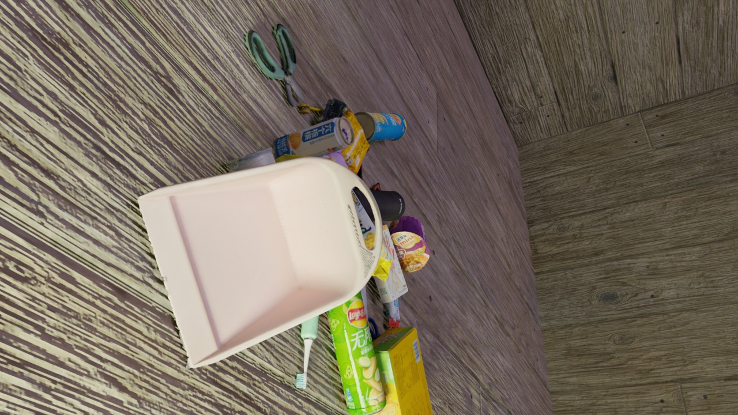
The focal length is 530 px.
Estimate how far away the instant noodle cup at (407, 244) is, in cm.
122.4
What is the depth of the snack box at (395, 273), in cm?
112.9
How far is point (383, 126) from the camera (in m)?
1.245
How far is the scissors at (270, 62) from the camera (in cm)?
99.3
